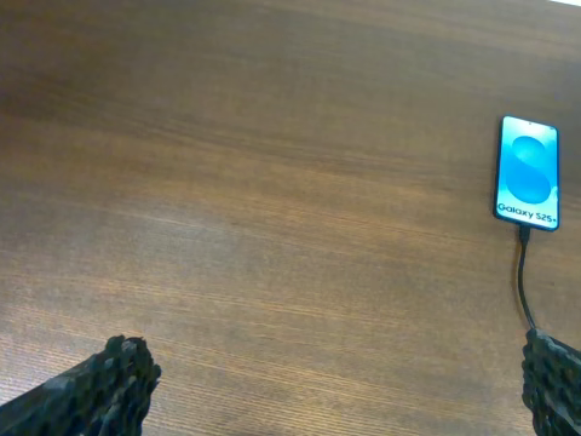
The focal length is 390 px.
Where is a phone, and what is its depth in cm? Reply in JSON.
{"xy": [528, 158], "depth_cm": 48.9}
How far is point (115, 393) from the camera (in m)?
0.080
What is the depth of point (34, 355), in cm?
34.4
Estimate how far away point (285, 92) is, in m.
0.506
